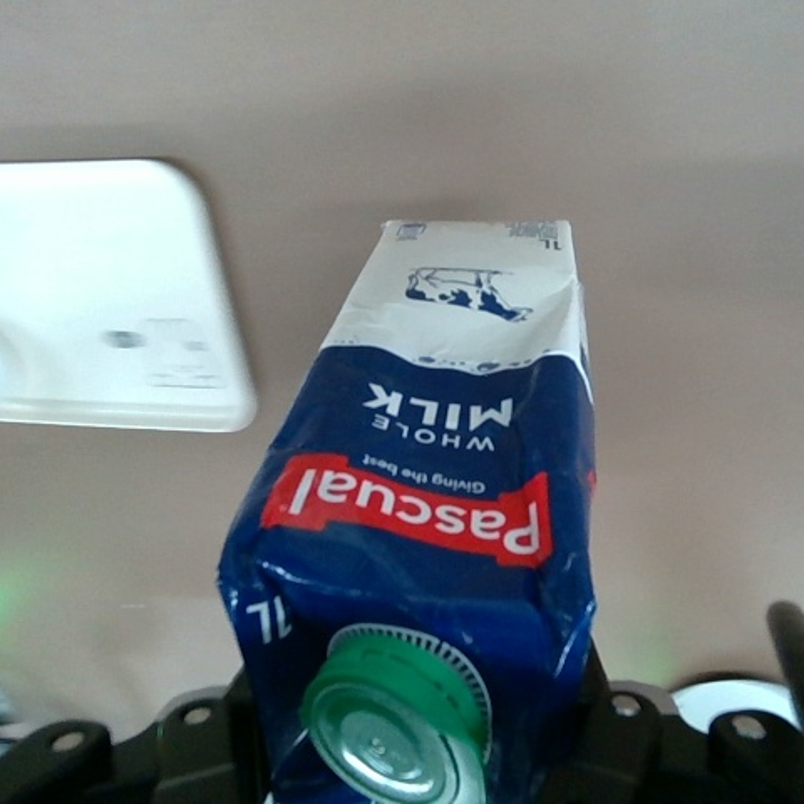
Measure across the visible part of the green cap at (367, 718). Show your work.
Actual size ≈ 2.9 cm
Edge pixels: (302, 718), (484, 718)
Size in the image = 484 - 302 = 182 px
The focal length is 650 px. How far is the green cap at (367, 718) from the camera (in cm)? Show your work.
Depth = focal length · actual size / size in the image = 650 · 2.9 / 182 = 10.4 cm
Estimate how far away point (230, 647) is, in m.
0.745
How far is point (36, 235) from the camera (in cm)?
48.6
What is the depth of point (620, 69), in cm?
37.0
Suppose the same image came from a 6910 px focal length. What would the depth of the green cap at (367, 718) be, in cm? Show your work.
Depth = focal length · actual size / size in the image = 6910 · 2.9 / 182 = 110.1 cm
